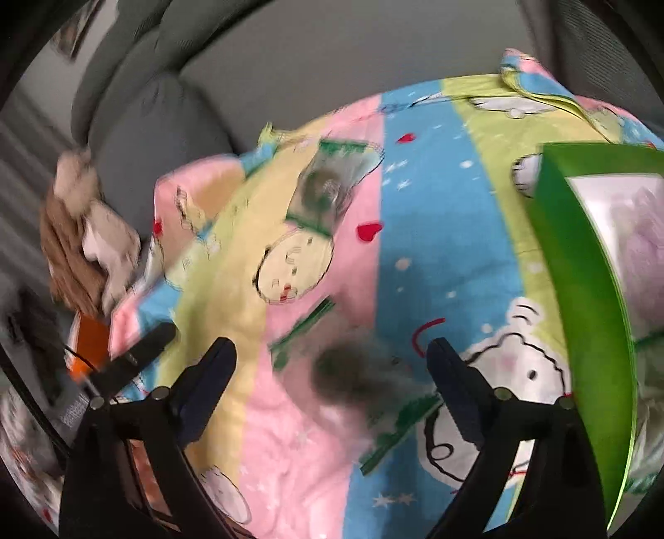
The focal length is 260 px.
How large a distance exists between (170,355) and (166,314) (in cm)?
10.6

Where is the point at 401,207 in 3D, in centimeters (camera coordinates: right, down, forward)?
(6.7, -6.3, 24.3)

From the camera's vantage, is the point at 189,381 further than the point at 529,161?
No

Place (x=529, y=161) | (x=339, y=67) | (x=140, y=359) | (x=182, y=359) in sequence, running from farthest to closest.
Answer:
(x=339, y=67)
(x=182, y=359)
(x=529, y=161)
(x=140, y=359)

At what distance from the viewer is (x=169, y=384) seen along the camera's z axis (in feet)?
0.94

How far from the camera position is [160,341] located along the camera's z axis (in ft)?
0.41

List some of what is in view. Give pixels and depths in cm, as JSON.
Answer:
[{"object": "striped cartoon blanket", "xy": [419, 216], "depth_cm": 22.6}]

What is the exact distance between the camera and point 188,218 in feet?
1.41

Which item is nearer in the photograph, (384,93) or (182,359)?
(182,359)

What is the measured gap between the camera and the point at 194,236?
0.46 m

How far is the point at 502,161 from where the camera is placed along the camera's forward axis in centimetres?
20.8

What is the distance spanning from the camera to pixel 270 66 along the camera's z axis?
15.65 inches

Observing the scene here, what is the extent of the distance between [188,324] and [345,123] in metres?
0.43

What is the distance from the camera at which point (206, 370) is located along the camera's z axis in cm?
8.2

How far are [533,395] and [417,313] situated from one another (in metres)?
0.11

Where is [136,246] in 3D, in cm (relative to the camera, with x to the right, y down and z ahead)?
(-59.9, -7.3, 60.4)

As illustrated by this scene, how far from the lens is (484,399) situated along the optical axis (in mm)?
66

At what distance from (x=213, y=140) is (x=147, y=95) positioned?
0.20m
